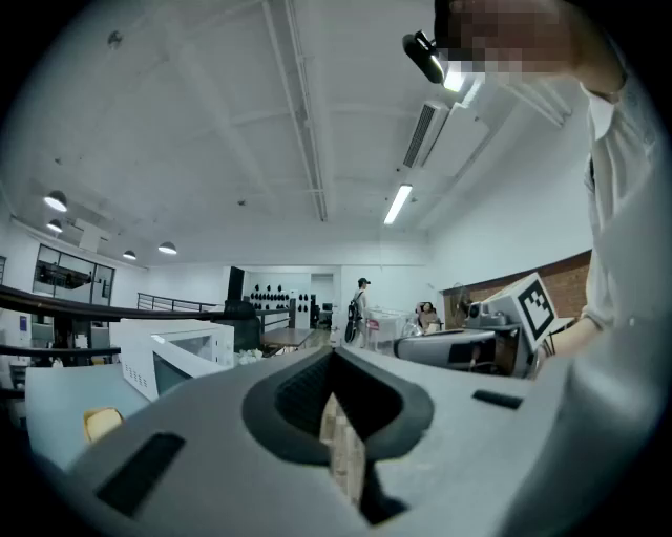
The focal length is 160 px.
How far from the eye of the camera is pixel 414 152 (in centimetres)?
152.5

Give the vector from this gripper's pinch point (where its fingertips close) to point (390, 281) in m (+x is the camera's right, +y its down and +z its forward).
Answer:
(1.410, 0.300, 3.844)

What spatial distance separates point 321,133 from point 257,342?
2662 mm

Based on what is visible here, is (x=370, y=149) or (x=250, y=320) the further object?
(x=370, y=149)

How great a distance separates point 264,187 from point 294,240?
5.207ft

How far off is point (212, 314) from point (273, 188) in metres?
2.96

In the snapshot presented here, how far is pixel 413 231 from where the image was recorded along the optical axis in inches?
164.29

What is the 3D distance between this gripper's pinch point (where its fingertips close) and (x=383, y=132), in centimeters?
270.5

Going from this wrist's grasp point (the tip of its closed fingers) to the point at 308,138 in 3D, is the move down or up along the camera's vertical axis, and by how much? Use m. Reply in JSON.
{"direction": "up", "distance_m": 1.963}

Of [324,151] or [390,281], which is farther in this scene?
[390,281]

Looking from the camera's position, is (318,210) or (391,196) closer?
(391,196)

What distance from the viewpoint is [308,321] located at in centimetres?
542.0

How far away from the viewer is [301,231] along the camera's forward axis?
4173mm

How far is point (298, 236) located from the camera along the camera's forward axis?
4151mm

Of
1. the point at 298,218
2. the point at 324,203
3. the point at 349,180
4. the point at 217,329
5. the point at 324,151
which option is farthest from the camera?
the point at 298,218

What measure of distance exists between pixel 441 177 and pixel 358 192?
1659 mm

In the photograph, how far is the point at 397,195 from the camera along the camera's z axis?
2351 mm

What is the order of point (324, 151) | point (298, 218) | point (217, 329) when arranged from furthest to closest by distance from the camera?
point (298, 218) > point (324, 151) > point (217, 329)

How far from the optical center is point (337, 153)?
2.23 m

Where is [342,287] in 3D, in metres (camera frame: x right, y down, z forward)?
(0.193, 0.510, 3.995)

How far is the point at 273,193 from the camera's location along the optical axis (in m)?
3.25

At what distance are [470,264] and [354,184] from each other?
284.0cm

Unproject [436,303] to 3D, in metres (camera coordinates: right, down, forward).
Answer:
(2.686, 0.952, 3.739)

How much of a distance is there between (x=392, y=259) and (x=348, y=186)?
7.103 feet

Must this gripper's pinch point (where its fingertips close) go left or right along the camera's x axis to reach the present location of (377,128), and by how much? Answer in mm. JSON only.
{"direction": "right", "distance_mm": 582}

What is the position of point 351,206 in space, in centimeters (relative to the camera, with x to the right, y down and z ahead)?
(38.3, -148.7, 362.6)

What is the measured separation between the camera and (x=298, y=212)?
4054 millimetres
